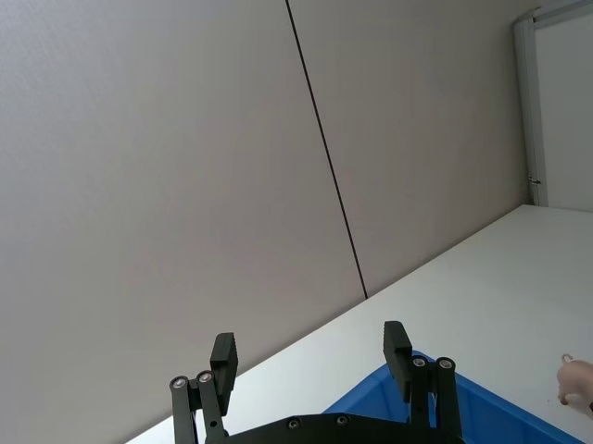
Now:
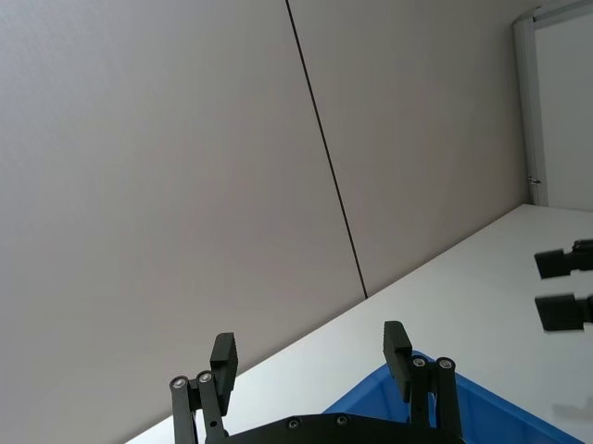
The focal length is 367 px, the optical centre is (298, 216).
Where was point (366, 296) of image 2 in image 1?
[366, 296]
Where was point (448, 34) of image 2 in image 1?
[448, 35]
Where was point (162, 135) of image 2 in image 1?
[162, 135]
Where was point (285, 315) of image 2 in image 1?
[285, 316]
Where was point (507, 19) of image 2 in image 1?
[507, 20]
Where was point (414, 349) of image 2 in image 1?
[414, 349]
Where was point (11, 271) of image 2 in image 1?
[11, 271]
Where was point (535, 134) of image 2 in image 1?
[535, 134]
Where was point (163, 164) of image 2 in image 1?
[163, 164]
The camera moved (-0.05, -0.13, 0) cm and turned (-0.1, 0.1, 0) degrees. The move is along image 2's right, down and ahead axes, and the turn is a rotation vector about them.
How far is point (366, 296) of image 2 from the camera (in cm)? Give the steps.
Match in image 1: (366, 296)
Lens distortion: small
With the camera's turn undone = (366, 296) rotated by (0.1, -0.1, 0) degrees = (365, 295)
Disparity in x = 365 - 366 = -1 px, too small to triangulate
Depth by eye ~ 63.6 cm
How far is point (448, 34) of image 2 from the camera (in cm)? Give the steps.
Match in image 1: (448, 35)
Lens distortion: small
With the camera's turn undone = (448, 35) rotated by (0.1, -0.1, 0) degrees = (447, 34)
Disparity in x = 447 - 448 = -1 px, too small to triangulate
Depth by eye ~ 61.4 cm
